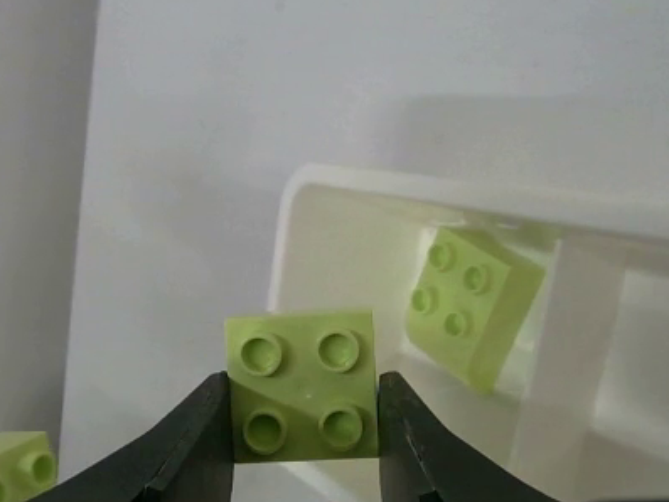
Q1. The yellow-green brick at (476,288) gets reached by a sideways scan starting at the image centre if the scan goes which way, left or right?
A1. Right

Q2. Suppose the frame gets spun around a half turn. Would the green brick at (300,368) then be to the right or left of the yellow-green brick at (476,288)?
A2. Right

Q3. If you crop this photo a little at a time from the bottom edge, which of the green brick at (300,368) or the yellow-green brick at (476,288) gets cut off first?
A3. The green brick

